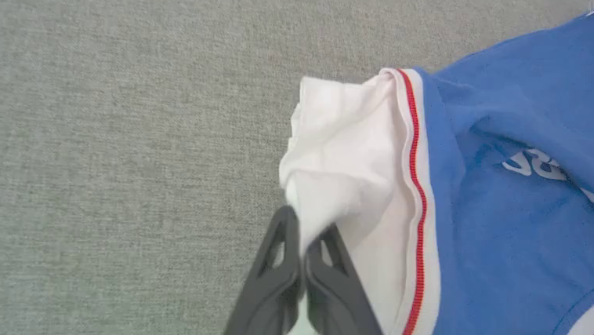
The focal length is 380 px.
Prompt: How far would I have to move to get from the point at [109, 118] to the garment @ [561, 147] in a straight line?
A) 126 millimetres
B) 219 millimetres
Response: B)

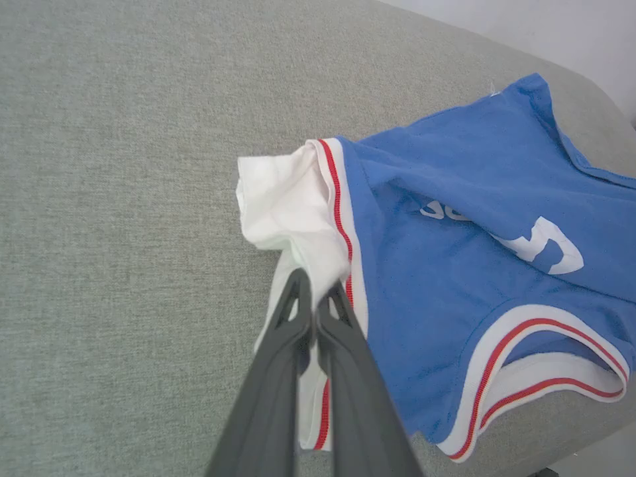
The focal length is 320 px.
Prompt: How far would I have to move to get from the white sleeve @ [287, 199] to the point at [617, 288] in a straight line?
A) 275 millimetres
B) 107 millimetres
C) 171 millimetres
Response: A)

